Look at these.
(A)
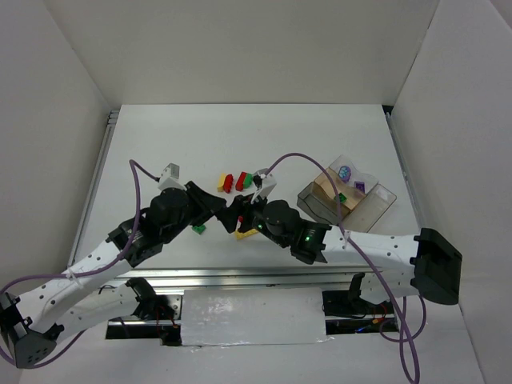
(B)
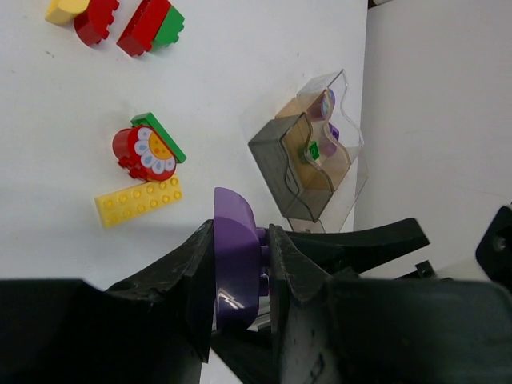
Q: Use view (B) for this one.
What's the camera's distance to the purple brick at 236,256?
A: About 13.1 cm.
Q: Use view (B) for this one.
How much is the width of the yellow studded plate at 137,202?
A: About 3.2 cm.
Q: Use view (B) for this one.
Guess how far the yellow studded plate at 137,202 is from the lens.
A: About 33.3 cm.
